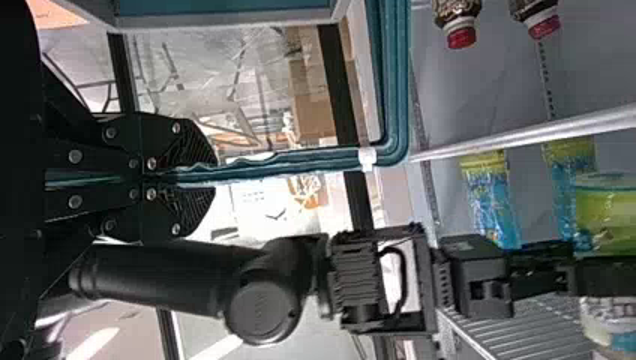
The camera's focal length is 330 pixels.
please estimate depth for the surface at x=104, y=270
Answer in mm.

344

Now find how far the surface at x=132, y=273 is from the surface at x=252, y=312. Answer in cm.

15.2

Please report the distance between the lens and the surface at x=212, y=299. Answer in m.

0.316

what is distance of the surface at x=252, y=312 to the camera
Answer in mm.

277

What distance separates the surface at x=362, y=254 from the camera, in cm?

29.7

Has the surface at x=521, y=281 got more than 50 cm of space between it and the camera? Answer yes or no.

No.

